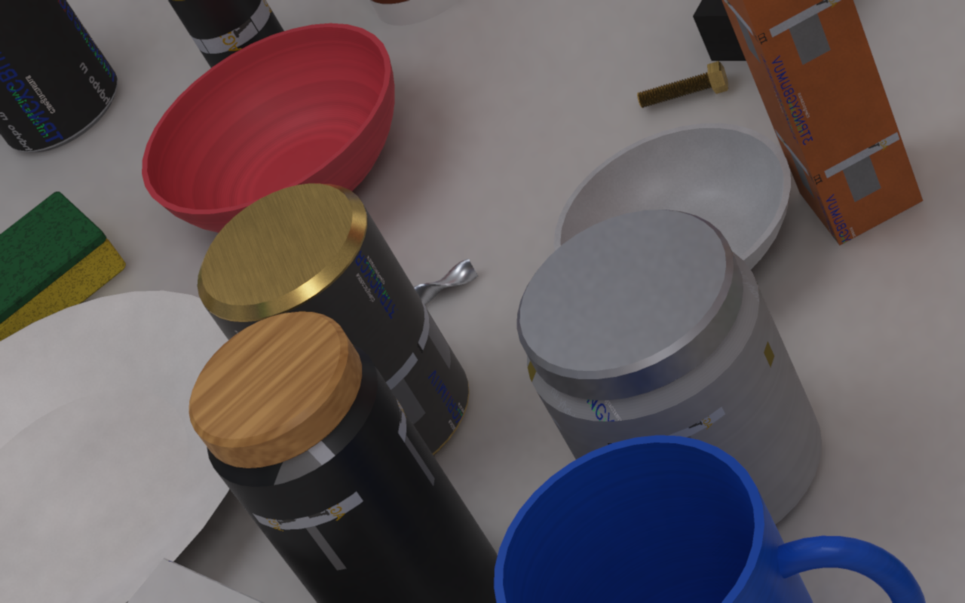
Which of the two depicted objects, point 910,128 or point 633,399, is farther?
point 910,128

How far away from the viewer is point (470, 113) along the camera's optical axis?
967 millimetres

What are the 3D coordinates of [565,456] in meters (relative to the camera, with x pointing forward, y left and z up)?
(0.778, -0.033, -0.062)

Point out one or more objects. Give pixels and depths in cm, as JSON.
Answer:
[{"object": "jar", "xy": [336, 469], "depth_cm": 65.7}, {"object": "bolt", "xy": [687, 86], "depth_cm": 89.9}]

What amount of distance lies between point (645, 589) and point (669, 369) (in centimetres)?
8.1

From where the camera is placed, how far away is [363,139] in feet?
2.998

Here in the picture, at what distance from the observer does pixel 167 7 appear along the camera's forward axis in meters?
1.167

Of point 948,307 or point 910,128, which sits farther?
point 910,128

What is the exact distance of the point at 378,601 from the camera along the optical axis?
0.699 meters

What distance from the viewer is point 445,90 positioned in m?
0.990

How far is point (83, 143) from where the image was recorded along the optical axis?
1.097 metres

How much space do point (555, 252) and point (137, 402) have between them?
0.284 m

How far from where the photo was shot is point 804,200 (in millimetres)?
826

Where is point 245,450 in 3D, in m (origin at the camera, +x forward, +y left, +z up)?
(0.649, 0.079, -0.049)

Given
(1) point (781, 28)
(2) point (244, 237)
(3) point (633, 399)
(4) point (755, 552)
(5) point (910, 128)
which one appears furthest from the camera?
(5) point (910, 128)

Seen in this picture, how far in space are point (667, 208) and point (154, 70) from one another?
1.293 feet

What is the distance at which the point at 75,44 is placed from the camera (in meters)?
1.084
